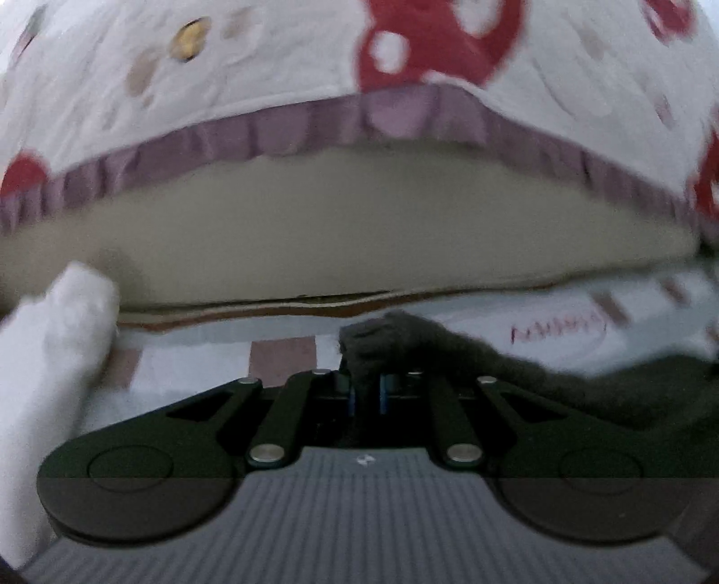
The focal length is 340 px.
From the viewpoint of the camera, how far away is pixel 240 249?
13.88 inches

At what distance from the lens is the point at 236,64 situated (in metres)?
0.24

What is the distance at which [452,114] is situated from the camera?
25.0 centimetres

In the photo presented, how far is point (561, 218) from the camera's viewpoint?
34.5 cm

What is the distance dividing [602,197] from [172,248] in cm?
52.7

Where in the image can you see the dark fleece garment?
(562, 378)

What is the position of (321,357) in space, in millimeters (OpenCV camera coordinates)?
(-42, 74, 324)

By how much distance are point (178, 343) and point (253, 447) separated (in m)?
0.33

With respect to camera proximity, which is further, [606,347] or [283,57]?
[606,347]

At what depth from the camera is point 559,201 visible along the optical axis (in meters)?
0.33

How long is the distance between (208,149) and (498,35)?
30.7 cm

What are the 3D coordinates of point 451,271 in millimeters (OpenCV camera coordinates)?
(103, -14, 382)

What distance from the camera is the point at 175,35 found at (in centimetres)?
21.8

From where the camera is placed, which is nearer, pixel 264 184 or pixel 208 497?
pixel 208 497

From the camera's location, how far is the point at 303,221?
1.113ft

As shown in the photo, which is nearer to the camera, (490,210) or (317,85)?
(317,85)

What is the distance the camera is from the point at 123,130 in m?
0.26

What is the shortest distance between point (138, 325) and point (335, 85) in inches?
14.08
